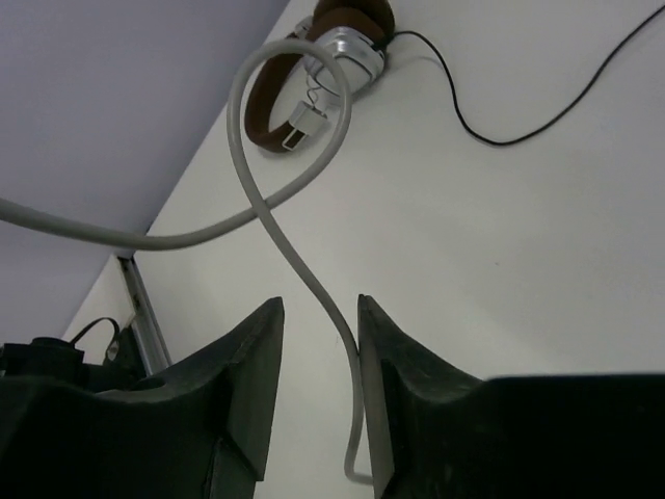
- nearer the camera, the spot at pixel (37, 103) or the spot at pixel (621, 222): spot at pixel (621, 222)
- distance the spot at pixel (191, 309) to the spot at pixel (185, 297) (centimetres): 2.6
- 3D dist the spot at pixel (37, 103) to the spot at pixel (448, 379) (centimetres): 68.4
- the spot at pixel (185, 297) camera depth (centimetres): 51.4
- further back: the spot at pixel (484, 188) or the spot at pixel (448, 379): spot at pixel (484, 188)
